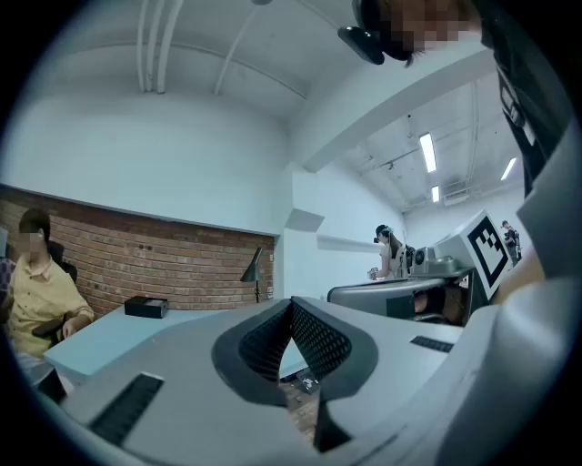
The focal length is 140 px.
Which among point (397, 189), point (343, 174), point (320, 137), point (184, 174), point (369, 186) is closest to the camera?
point (184, 174)

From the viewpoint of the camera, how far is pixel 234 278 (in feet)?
3.467

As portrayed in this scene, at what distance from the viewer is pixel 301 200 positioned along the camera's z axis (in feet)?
3.932

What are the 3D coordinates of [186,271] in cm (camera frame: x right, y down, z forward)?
(-78.0, 29.7, 85.9)

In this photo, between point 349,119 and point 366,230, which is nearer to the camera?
point 349,119

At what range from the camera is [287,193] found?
1.229m

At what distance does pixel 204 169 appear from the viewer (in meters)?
0.952

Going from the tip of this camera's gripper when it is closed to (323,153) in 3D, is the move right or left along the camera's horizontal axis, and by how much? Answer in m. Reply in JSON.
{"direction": "right", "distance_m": 0.299}

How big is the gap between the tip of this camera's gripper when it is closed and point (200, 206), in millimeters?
1069

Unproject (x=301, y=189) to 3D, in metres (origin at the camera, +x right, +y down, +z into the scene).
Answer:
(0.093, -0.391, 1.233)

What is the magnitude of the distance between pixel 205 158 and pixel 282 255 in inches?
42.08

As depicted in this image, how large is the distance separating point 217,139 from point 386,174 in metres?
3.476

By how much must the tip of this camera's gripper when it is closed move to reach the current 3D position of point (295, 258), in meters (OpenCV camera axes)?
(0.025, 0.189, 1.102)

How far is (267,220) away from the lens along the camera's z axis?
1.209m

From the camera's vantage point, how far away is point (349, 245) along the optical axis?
6.840 feet

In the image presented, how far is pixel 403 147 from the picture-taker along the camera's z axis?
1.971 meters

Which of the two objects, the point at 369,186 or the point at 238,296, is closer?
the point at 238,296

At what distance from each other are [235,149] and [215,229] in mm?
789

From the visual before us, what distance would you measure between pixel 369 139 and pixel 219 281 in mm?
2925

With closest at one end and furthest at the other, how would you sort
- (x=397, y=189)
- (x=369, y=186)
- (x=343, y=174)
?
(x=343, y=174) < (x=369, y=186) < (x=397, y=189)

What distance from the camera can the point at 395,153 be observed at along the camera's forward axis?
211.6 cm

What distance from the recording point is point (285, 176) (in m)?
1.302

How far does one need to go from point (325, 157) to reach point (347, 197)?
1119 mm

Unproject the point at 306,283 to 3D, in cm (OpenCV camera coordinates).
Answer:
(14.4, 47.7, 121.5)

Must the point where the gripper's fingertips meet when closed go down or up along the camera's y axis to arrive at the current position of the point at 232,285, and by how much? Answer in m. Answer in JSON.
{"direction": "down", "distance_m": 0.386}

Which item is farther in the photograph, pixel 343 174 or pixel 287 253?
pixel 343 174

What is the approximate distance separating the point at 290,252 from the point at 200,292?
2.638 feet
